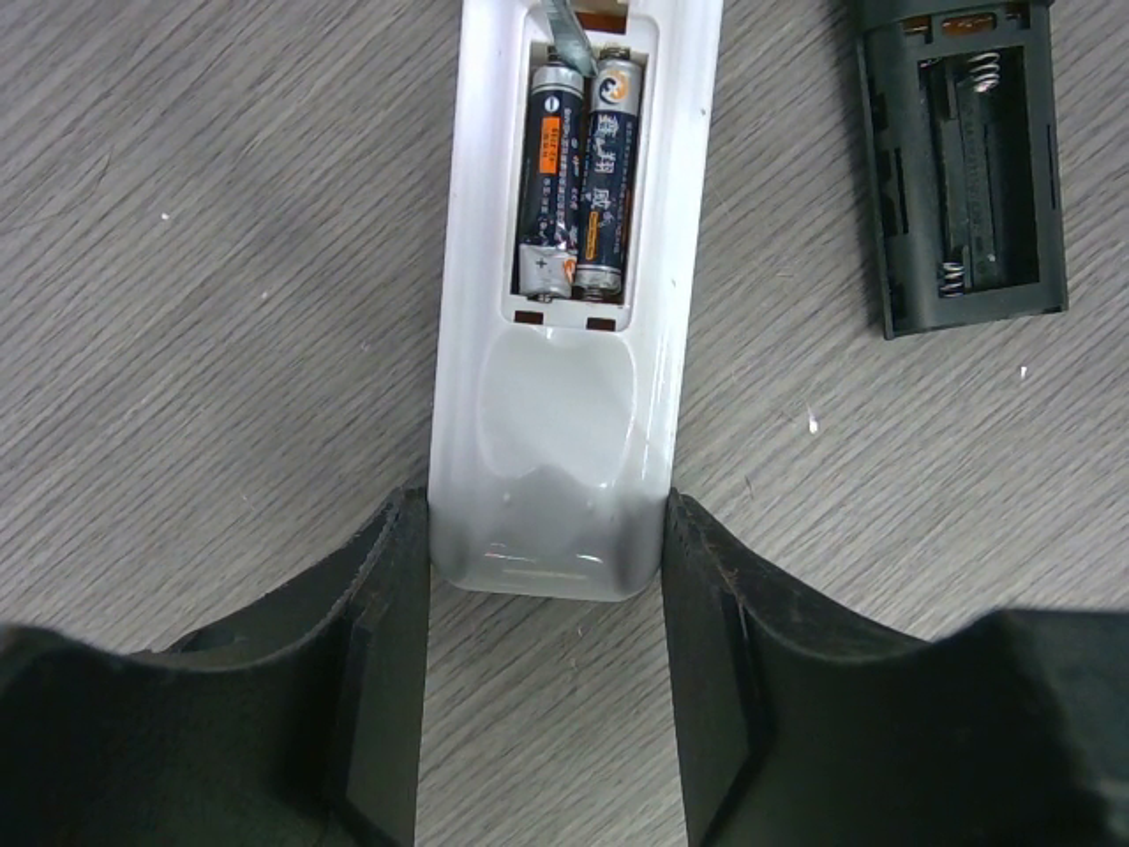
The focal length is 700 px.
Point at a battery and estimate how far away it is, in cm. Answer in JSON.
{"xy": [618, 89], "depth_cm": 12.5}
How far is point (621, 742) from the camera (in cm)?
16.1
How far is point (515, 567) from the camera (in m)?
0.137
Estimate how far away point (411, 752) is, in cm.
11.4
